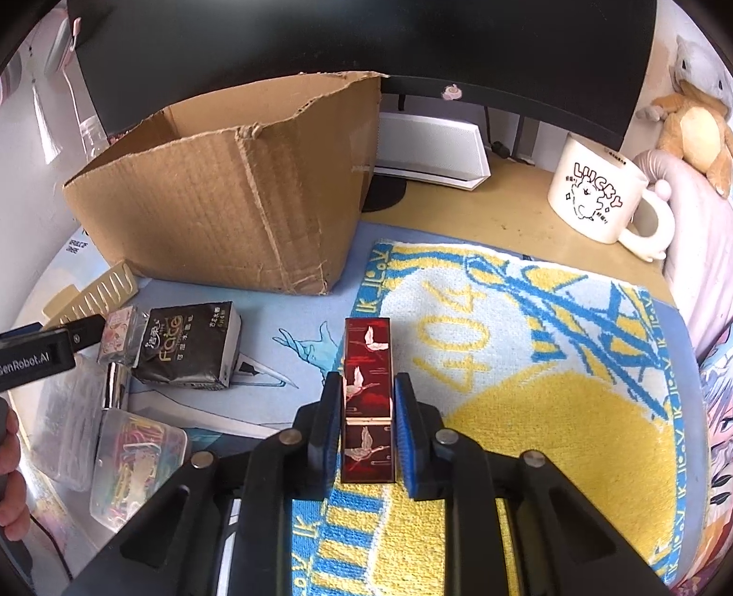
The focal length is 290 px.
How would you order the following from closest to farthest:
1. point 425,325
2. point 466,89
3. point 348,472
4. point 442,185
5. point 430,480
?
point 430,480
point 348,472
point 425,325
point 466,89
point 442,185

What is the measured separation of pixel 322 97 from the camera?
102 mm

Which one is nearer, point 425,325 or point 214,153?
point 214,153

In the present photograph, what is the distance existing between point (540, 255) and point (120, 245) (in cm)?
32.2

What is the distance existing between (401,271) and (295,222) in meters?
0.08

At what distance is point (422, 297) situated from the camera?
0.17 meters

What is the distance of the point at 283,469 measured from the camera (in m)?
0.06

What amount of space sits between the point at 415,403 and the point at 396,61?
0.770 ft

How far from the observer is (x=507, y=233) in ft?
0.71

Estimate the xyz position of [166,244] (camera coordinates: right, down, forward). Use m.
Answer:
(-0.123, -0.034, 0.145)

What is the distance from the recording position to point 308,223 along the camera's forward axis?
5.01 inches

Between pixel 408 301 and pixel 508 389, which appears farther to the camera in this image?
pixel 408 301

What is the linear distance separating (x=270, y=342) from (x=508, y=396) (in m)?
0.13

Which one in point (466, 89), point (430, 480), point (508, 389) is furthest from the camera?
point (466, 89)

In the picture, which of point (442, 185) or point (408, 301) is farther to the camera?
point (442, 185)

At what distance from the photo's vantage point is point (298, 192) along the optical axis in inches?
4.44

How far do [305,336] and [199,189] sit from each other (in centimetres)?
9.5

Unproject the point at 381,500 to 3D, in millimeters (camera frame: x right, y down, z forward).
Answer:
(6, 86, 102)

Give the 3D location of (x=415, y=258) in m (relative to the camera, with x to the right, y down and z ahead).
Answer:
(0.032, -0.026, 0.188)

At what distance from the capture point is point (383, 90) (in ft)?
0.63

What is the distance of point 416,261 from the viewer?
0.18 metres

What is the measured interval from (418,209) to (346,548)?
0.775 feet

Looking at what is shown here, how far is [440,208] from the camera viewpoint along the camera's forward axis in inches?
9.29
